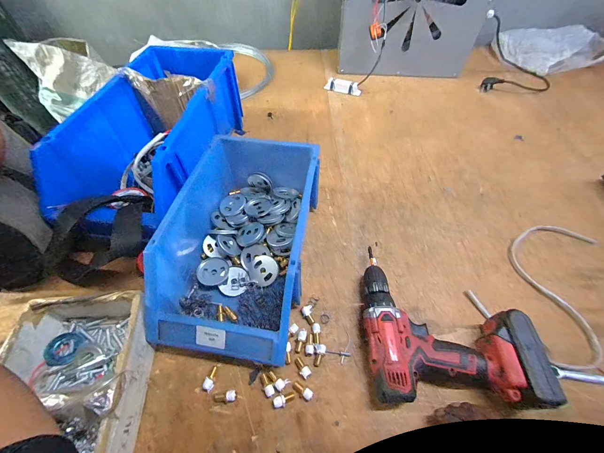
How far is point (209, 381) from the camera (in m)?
0.350
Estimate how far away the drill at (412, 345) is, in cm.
36.7
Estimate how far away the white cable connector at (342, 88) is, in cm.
82.1
